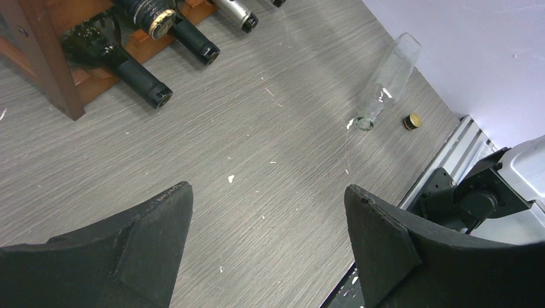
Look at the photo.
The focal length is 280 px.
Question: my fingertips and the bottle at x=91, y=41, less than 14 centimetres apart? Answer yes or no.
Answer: no

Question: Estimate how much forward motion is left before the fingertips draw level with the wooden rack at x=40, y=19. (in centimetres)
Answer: ~10.8 centimetres

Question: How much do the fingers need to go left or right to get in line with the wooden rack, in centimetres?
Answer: 15.4 centimetres left

